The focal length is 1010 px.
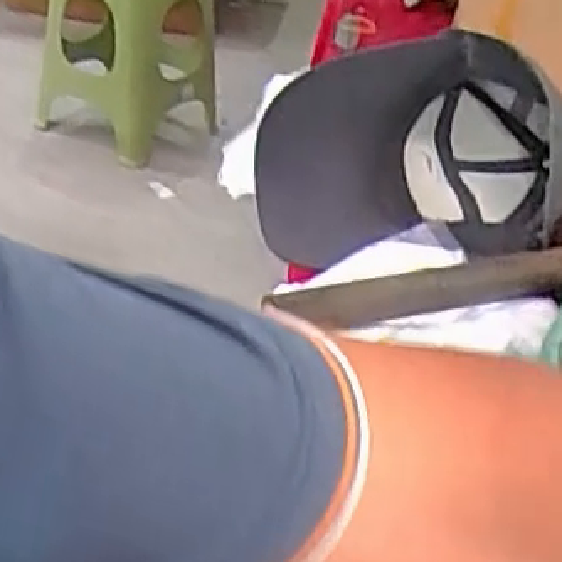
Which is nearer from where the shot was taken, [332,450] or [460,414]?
[332,450]

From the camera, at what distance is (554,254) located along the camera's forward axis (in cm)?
67.8

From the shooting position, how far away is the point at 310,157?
2.549ft

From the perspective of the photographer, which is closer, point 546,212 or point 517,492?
point 517,492

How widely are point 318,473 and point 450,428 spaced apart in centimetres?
4.5

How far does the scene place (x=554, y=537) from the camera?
0.259m

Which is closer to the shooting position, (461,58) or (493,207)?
(461,58)

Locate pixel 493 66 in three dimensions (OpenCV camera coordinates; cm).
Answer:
(15.3, -15.4, 73.4)

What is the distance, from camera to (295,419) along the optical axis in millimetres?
236

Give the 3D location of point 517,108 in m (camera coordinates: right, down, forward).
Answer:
(0.175, -0.127, 0.754)

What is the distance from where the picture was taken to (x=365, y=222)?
0.774 metres

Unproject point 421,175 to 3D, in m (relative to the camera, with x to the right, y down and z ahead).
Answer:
(0.110, -0.082, 0.798)

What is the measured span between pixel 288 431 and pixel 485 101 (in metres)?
0.578

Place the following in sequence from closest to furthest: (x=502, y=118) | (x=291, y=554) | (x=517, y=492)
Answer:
(x=291, y=554) < (x=517, y=492) < (x=502, y=118)

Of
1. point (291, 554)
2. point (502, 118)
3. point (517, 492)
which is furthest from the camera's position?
point (502, 118)

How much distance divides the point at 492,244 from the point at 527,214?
10.3 cm

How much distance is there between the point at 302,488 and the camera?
9.22 inches

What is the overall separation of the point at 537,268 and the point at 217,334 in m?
0.477

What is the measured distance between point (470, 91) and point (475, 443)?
1.776 feet

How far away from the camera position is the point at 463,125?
0.787 meters

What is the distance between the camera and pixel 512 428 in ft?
0.853

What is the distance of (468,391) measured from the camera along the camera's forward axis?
0.868 feet

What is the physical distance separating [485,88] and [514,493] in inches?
21.11
